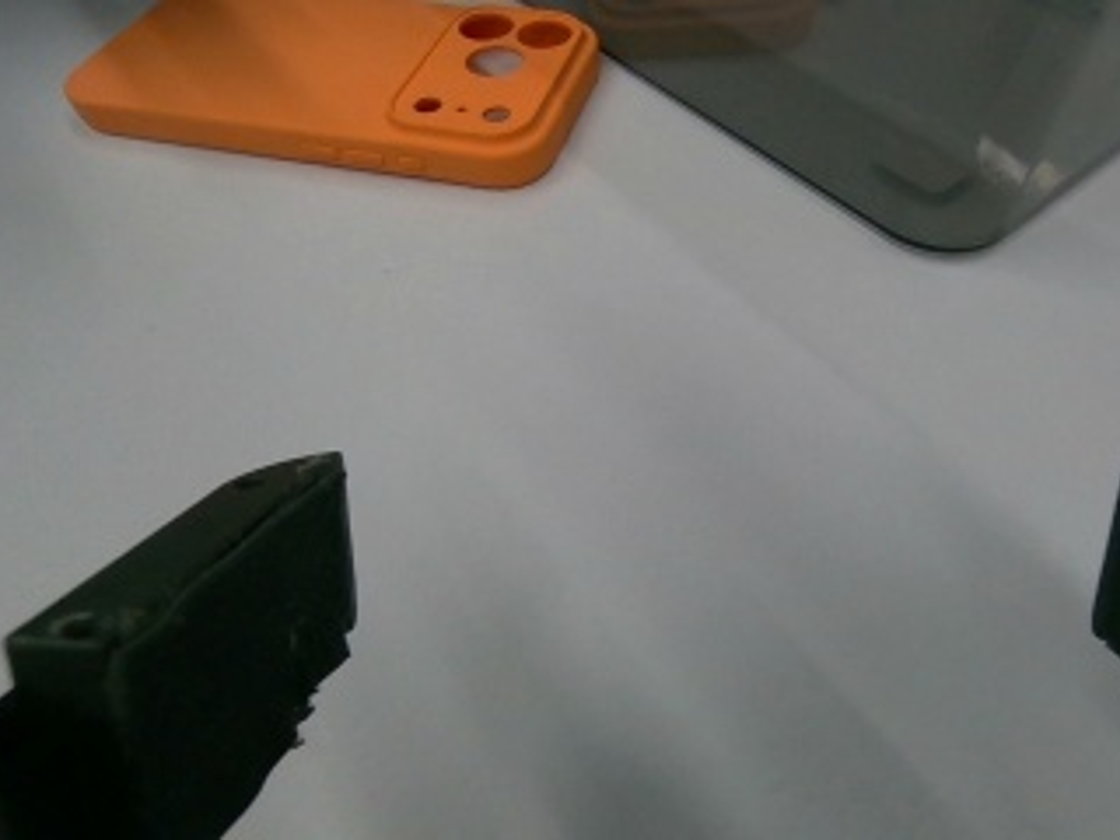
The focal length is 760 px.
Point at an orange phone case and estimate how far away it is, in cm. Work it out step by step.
Position in the image: (334, 89)
Opposite edges: (79, 66), (586, 104)
Apparent size = sqrt((586 - 79)**2 + (104 - 66)**2) = 508 px
Real size ~ 15.8 cm
Depth = focal length * real size / apparent size = 760 * 15.8 / 508 = 23.6 cm
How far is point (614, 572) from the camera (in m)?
0.145
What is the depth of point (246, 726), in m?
0.065
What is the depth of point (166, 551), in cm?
6.6
